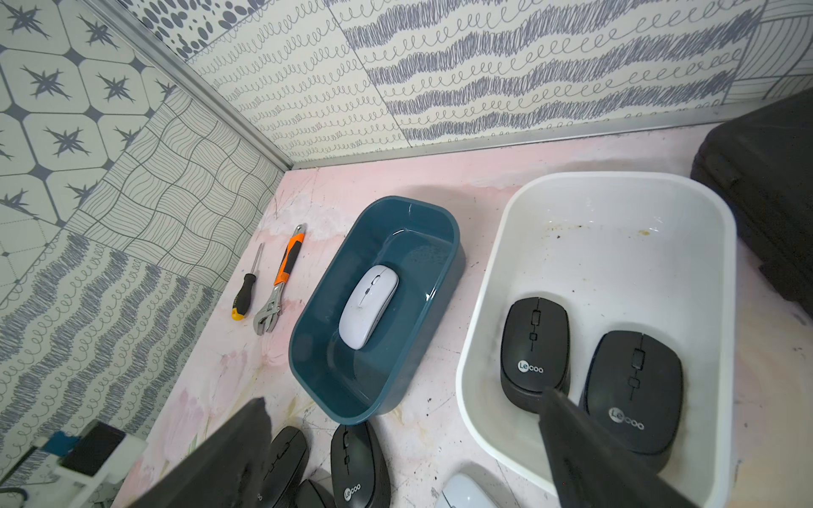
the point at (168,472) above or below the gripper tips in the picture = below
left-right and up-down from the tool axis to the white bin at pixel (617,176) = 19 cm to the right / 3 cm up
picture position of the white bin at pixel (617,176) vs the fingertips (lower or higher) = higher
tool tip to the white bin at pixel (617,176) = 28 cm
